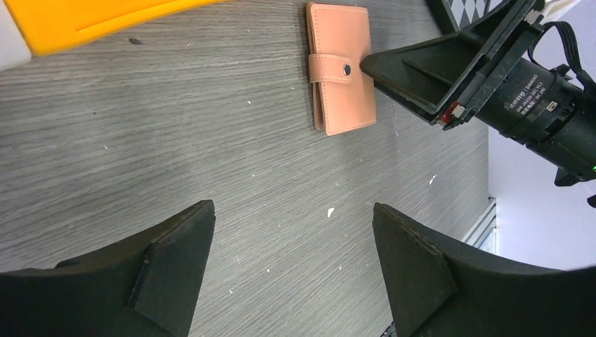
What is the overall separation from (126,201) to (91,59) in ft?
0.248

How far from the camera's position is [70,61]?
14.5 centimetres

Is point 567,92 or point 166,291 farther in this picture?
point 567,92

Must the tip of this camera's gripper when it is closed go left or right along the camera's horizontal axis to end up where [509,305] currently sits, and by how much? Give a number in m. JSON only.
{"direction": "right", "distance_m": 0.042}

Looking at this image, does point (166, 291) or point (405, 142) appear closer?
point (166, 291)

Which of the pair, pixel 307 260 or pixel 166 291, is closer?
pixel 166 291

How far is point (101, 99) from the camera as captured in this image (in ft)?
0.509

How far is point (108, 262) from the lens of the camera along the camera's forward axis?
72mm

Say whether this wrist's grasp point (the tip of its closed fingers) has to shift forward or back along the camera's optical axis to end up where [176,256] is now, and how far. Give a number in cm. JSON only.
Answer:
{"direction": "back", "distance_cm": 4.8}

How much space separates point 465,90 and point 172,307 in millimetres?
244

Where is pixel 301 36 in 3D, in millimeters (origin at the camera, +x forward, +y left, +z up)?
(248, -3, 109)

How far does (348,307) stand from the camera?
32.0 centimetres

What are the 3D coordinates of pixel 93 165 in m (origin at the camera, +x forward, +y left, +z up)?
(0.155, 0.105, 0.002)

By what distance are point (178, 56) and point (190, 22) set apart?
2.3 cm

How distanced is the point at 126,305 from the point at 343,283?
10.61 inches

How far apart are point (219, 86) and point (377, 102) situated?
0.625 ft

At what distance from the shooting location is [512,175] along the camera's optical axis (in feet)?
2.131

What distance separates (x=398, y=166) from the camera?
373 millimetres

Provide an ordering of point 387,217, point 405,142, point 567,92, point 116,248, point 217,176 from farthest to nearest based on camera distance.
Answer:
point 405,142
point 567,92
point 217,176
point 387,217
point 116,248

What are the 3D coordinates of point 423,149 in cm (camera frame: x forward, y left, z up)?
(41.9, -17.4, 2.7)

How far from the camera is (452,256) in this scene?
7.7 centimetres

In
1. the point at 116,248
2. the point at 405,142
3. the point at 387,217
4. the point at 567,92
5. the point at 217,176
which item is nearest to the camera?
the point at 116,248

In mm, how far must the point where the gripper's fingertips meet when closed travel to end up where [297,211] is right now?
111

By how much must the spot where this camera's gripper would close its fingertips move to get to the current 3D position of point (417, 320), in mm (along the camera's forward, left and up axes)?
(-55, -40, -29)

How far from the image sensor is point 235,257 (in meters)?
0.219

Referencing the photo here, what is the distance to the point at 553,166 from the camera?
593mm

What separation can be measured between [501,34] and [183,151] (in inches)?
9.39
